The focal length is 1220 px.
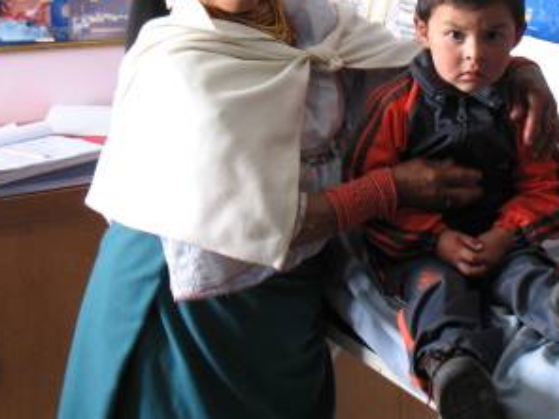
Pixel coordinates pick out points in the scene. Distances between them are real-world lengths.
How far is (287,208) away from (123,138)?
0.29 meters

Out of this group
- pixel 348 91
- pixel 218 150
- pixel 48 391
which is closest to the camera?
pixel 218 150

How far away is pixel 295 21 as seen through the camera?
2.05m

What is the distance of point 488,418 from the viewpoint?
1500 mm

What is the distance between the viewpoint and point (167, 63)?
1781mm

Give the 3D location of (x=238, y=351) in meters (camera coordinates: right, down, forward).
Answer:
(-0.06, 0.22, 1.88)

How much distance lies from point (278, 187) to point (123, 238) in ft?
1.13

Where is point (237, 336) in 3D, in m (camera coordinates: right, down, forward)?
(-0.06, 0.19, 1.88)

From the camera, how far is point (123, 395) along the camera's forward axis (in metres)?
1.92

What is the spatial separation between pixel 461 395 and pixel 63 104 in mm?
1725

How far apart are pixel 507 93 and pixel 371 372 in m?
1.19

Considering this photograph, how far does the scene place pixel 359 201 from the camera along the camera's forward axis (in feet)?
5.82

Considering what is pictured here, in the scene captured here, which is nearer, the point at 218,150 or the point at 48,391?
the point at 218,150

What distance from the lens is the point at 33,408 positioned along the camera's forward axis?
2.63 metres

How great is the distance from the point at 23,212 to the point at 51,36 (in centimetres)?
58

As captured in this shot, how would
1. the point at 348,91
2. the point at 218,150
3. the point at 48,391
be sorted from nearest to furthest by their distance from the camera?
1. the point at 218,150
2. the point at 348,91
3. the point at 48,391

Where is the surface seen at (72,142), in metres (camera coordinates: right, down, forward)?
(-0.45, -0.15, 2.72)

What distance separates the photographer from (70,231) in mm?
2571

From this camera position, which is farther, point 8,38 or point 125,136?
point 8,38

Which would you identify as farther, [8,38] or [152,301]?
[8,38]

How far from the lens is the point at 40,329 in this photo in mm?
2604

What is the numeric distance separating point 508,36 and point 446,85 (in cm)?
12

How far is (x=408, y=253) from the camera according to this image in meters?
1.83
